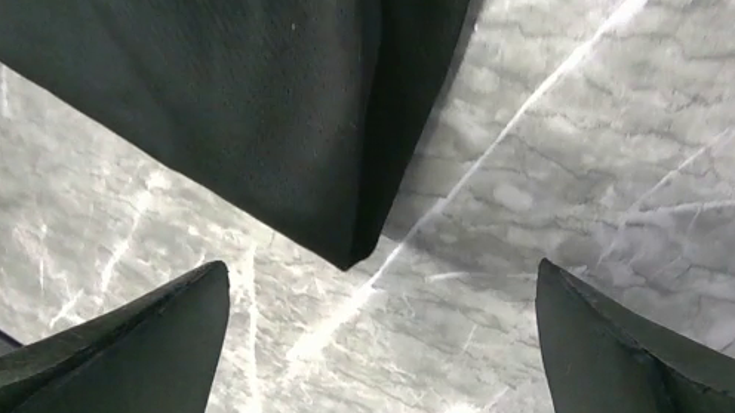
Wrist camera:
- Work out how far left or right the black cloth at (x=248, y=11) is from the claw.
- Left by 33 mm.
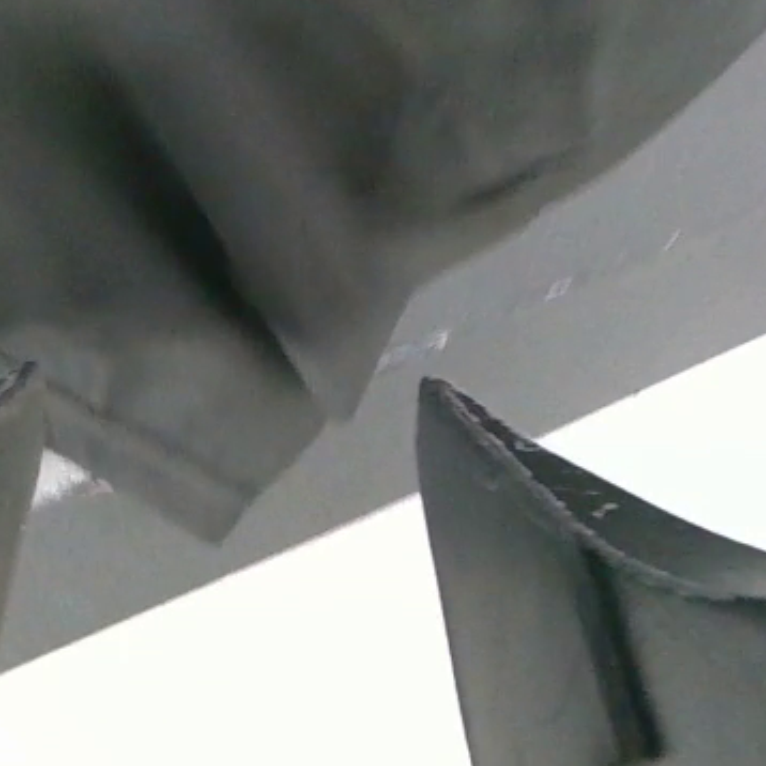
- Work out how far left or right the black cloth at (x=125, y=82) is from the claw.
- Left by 20 mm.
